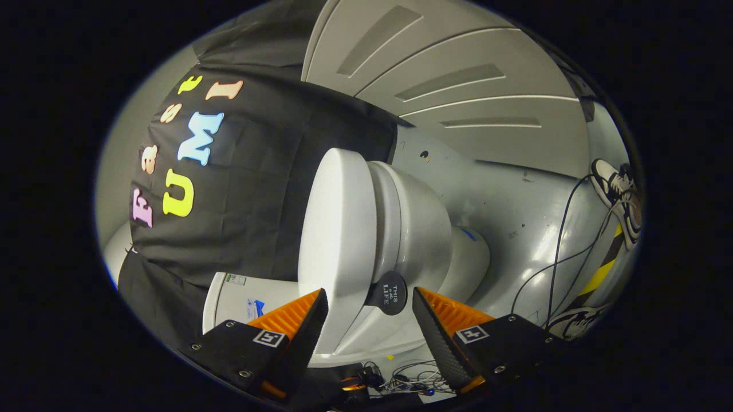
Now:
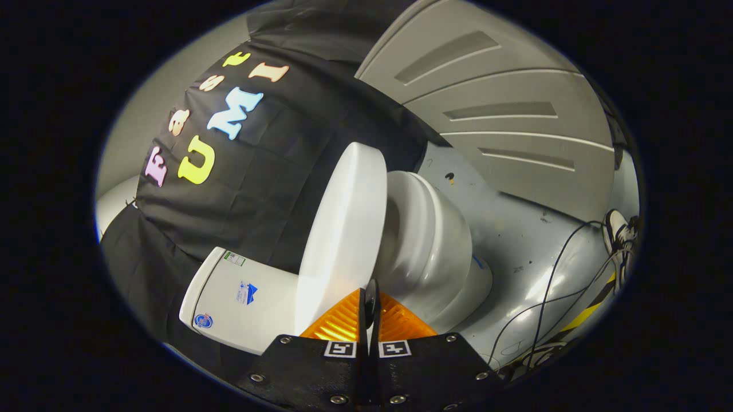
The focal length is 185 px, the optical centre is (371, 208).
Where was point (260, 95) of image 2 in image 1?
[220, 115]
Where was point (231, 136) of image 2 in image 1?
[203, 162]
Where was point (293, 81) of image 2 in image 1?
[250, 94]
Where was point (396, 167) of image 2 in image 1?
[370, 157]
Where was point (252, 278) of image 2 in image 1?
[257, 295]
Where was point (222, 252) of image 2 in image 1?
[223, 275]
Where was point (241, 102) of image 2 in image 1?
[204, 126]
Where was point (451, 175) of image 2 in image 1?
[426, 153]
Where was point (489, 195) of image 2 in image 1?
[466, 166]
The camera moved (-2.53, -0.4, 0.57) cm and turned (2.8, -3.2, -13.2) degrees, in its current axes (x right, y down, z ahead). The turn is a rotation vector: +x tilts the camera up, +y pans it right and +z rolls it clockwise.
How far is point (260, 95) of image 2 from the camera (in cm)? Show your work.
Match in image 1: (220, 115)
Lens distortion: too large to triangulate
Estimated depth ≈ 78.6 cm
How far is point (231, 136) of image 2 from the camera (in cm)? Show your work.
Match in image 1: (203, 162)
Lens distortion: too large to triangulate
Estimated depth ≈ 80.2 cm
